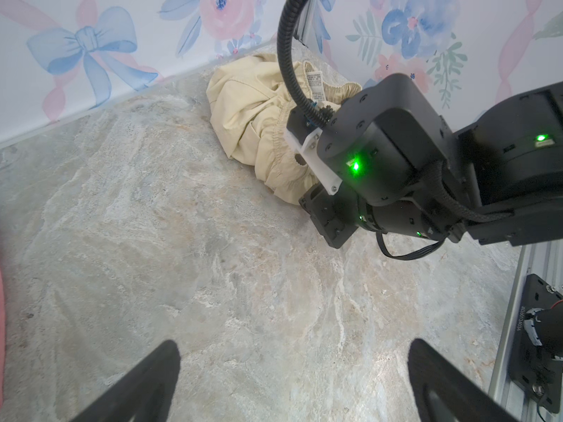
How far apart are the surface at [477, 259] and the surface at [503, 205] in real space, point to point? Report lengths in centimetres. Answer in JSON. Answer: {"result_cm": 37.0}
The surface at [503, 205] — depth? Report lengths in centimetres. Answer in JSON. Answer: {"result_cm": 13.2}
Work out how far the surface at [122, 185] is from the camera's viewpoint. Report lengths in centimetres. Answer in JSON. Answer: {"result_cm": 35.6}
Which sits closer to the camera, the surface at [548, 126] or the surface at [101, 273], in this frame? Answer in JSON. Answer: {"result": "surface at [548, 126]"}
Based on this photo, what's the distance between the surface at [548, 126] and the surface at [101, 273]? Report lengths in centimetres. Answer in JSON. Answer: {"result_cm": 42.2}
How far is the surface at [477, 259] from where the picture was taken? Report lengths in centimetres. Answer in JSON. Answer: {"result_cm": 41.0}
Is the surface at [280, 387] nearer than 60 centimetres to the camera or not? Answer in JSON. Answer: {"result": true}
